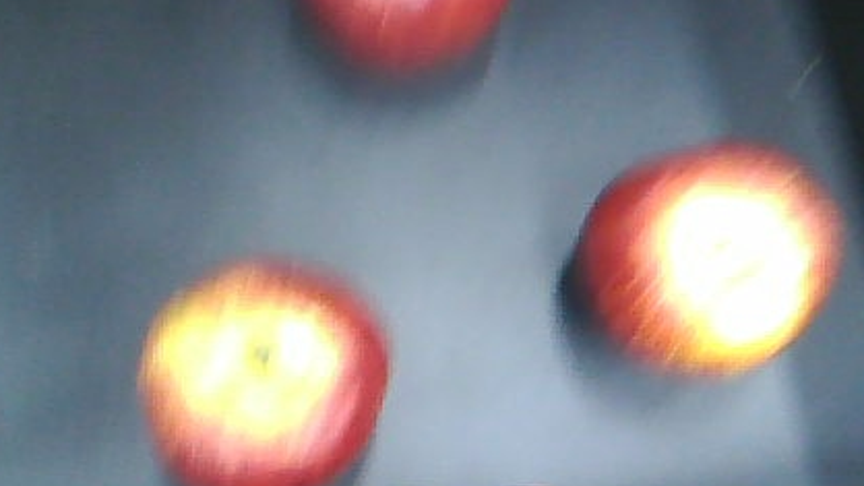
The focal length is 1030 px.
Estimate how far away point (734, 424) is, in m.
0.356
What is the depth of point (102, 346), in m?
0.347
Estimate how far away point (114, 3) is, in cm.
36.6
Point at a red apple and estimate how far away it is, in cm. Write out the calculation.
Location: (267, 358)
Edges: (142, 356), (378, 411)
Span in the image = √((378 − 142)² + (411 − 356)²) = 242 px
Physical span ≈ 6.6 cm
Distance = focal length × physical span / span in the image = 1030 × 6.6 / 242 = 28.1 cm
